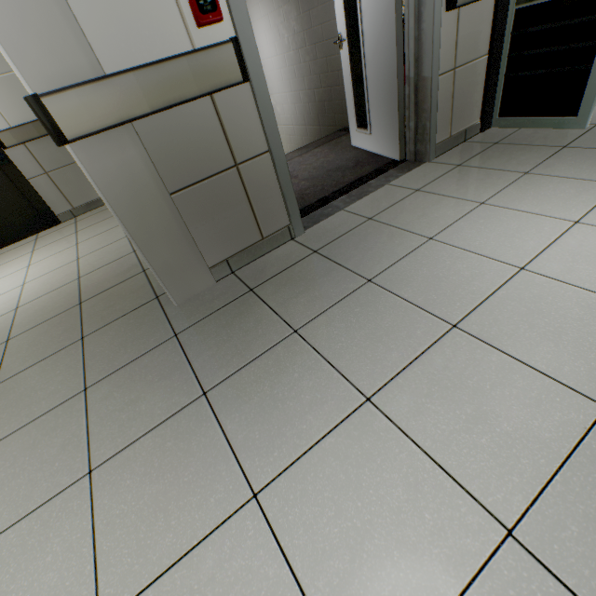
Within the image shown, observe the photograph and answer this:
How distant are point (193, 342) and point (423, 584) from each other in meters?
1.31

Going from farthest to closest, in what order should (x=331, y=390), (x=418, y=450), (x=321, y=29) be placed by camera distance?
(x=321, y=29) → (x=331, y=390) → (x=418, y=450)

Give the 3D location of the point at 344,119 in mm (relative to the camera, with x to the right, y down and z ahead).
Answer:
(662, -2560, 4277)

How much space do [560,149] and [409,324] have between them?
210 cm

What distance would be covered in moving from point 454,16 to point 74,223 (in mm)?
4632

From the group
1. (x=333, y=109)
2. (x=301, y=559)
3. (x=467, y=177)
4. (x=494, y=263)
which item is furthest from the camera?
(x=333, y=109)

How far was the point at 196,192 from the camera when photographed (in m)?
1.70

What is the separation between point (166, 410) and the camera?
51.3 inches

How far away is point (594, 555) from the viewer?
69 centimetres

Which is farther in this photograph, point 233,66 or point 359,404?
point 233,66

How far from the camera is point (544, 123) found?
8.38ft

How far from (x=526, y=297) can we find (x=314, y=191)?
1.98 metres

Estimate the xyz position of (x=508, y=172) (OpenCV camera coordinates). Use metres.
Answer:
(1.52, -0.90, 2.14)

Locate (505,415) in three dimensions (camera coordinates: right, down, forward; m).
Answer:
(0.67, 0.38, 0.96)

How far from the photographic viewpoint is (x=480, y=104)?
2.71m

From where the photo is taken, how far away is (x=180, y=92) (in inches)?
55.8

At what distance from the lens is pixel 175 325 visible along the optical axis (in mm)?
1749

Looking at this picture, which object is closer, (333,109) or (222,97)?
(222,97)

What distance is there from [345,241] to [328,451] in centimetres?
134

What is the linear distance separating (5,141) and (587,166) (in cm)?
569

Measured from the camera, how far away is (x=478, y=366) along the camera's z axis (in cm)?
110

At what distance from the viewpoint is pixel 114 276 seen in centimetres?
246

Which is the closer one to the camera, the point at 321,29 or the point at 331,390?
the point at 331,390
